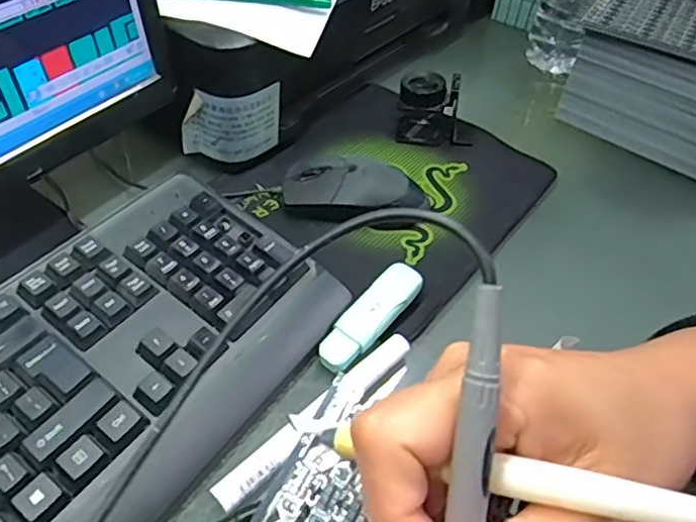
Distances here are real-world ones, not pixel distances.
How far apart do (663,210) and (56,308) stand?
50.1 cm

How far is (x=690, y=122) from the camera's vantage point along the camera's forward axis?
0.51 meters

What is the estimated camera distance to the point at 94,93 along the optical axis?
394 mm

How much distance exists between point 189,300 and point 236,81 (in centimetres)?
16.7

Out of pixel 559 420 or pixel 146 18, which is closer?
pixel 559 420

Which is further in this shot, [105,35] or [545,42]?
[545,42]

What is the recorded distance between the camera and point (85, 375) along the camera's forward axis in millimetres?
323

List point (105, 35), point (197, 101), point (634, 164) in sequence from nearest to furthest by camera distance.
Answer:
point (105, 35), point (197, 101), point (634, 164)

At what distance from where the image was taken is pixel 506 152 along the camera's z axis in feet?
1.79

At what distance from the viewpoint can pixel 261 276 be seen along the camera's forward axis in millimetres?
386

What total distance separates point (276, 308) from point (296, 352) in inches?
1.16

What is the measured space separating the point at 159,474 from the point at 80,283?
121 mm

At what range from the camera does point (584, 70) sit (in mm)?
539

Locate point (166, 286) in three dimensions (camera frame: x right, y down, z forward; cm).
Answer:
(-11.2, 1.5, 36.9)

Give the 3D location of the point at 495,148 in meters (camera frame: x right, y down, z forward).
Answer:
(0.131, -0.101, 0.546)

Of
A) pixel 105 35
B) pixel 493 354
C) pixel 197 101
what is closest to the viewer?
pixel 493 354

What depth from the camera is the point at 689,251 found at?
0.55 meters

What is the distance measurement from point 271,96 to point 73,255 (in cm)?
19.3

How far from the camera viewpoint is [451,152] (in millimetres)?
534

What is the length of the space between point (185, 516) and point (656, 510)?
233 millimetres

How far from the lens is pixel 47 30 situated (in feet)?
1.15

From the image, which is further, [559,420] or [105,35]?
[105,35]

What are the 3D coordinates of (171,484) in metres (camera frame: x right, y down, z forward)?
(-0.091, 0.113, 0.317)
